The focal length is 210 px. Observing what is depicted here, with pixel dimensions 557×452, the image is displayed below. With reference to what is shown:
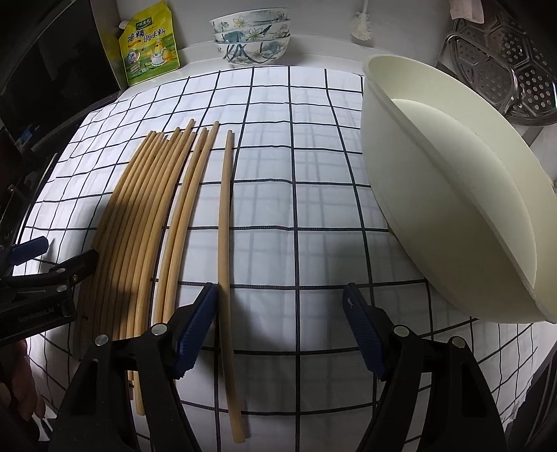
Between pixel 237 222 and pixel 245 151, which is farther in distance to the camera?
pixel 245 151

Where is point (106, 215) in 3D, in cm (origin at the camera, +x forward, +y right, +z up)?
(14.3, -15.4, 1.9)

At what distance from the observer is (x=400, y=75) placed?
0.158 meters

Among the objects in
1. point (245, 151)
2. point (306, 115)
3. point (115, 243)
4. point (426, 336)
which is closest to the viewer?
point (426, 336)

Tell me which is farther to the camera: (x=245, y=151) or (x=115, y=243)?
(x=245, y=151)

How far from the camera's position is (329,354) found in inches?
4.28

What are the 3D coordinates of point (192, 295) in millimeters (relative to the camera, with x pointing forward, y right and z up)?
(122, -54, -36)

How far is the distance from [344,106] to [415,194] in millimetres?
177

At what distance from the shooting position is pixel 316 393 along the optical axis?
0.098 m

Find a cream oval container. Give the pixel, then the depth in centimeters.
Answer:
(453,195), 6.4 centimeters

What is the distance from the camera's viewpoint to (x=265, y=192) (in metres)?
0.154

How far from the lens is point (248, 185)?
0.156m

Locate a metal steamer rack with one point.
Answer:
[515, 70]

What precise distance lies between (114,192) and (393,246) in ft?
0.790

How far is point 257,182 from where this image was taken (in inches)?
6.23

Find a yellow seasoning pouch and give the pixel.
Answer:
[150,45]

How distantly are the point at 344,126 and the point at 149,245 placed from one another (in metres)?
0.208

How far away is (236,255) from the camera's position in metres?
0.134

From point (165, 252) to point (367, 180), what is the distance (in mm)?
163

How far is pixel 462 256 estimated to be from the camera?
0.074m
